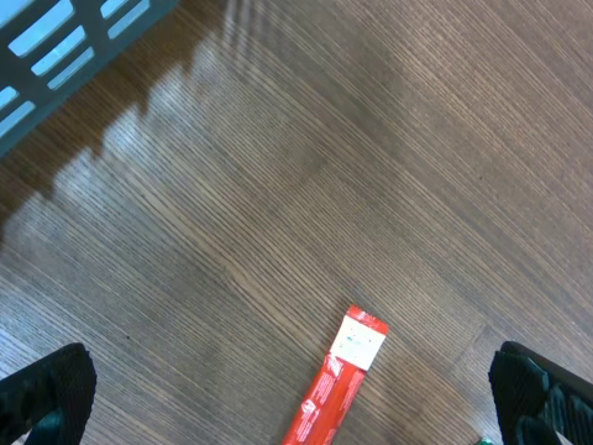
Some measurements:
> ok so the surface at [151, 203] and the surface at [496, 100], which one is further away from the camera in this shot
surface at [496, 100]
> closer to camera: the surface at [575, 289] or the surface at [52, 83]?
surface at [52, 83]
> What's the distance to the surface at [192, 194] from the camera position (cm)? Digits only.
24.3
